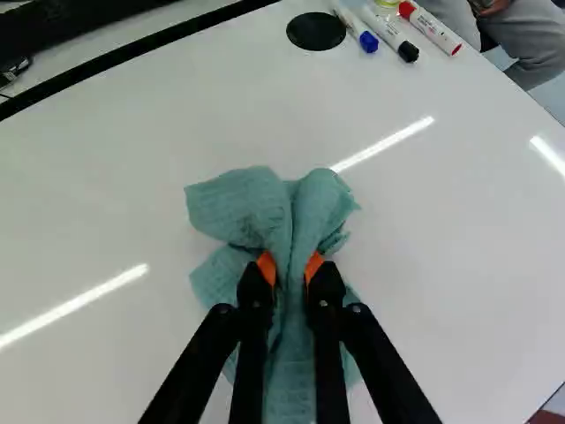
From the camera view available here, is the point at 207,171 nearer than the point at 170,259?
No

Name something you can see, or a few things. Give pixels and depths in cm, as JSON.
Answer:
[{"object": "round black grommet", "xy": [317, 32], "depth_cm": 31.5}]

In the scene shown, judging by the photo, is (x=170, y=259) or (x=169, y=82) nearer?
(x=170, y=259)

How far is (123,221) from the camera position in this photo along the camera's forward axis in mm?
225

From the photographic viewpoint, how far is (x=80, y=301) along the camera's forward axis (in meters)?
0.199

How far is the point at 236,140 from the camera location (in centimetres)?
25.7

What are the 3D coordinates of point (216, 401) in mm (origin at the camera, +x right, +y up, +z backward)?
(-61, -150, -174)

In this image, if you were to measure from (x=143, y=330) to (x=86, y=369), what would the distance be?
57 millimetres

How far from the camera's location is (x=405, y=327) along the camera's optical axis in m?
0.191

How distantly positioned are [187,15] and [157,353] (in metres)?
0.470

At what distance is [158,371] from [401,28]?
1.754 ft

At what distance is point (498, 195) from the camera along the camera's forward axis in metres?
0.231

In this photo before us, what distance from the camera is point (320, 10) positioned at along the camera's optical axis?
1.093 ft

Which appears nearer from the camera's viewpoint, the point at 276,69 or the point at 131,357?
the point at 131,357

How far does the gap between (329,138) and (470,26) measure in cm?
82.4

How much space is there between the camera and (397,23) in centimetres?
32.4

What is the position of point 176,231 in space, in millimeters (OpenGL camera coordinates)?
(-119, -12, -221)

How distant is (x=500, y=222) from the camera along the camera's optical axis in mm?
221
